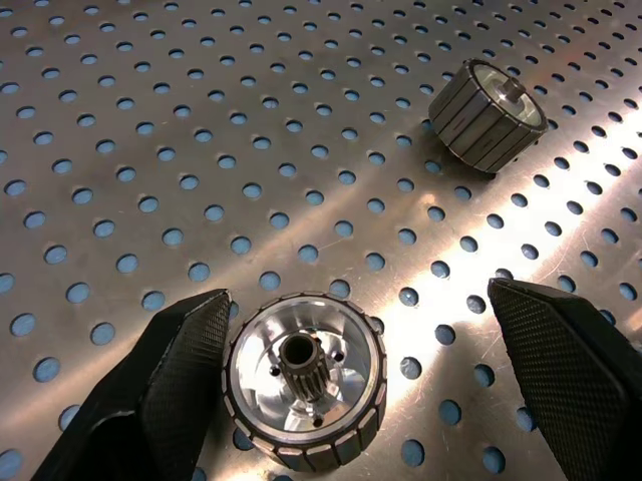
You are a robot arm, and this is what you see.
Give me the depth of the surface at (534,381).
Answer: 0.083 metres.
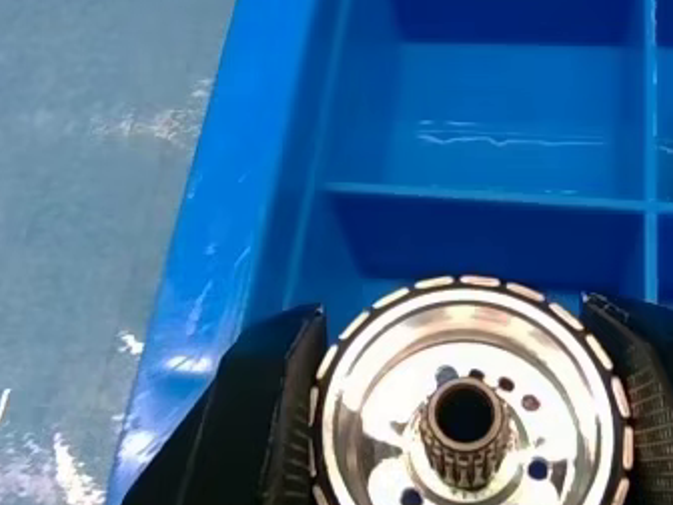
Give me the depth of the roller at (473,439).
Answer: 0.087 metres.
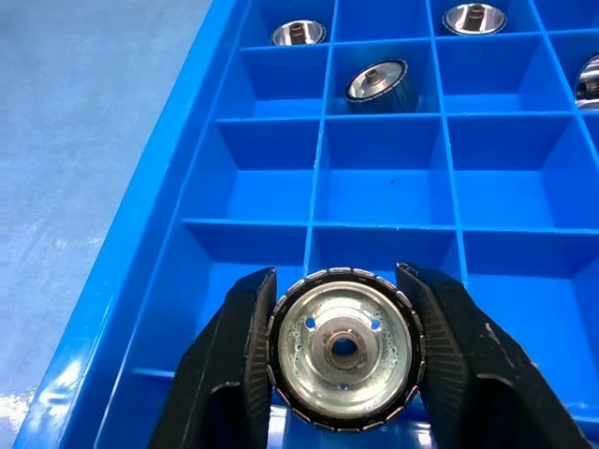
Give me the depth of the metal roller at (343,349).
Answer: 0.089 metres.
